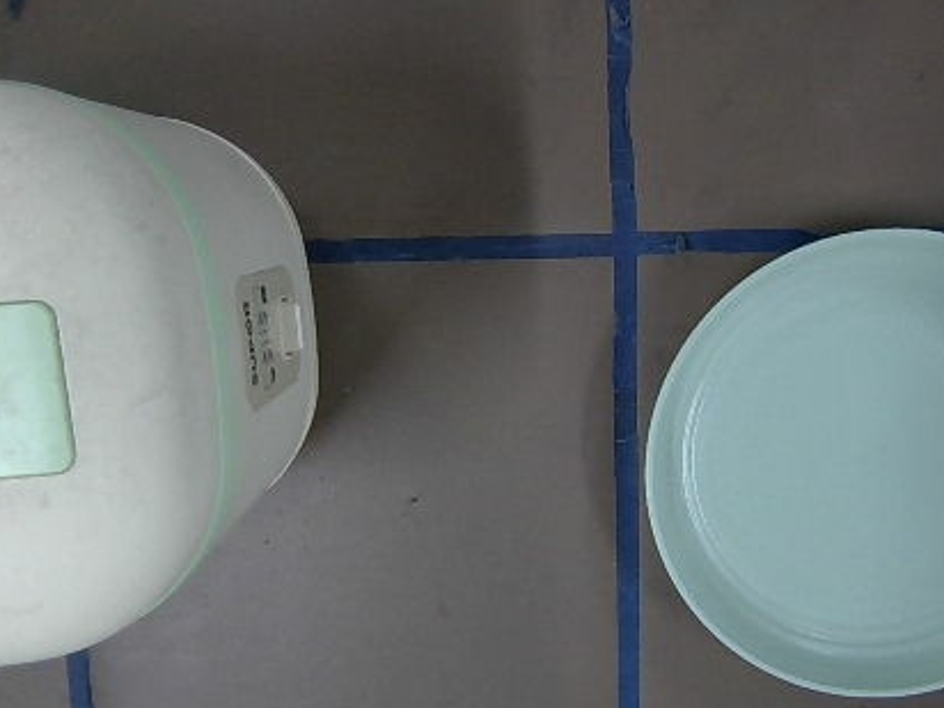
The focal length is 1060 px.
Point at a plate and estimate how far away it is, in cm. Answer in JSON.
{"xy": [885, 452], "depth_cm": 45.7}
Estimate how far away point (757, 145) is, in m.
0.44
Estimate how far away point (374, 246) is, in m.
0.45
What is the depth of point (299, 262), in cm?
40.6
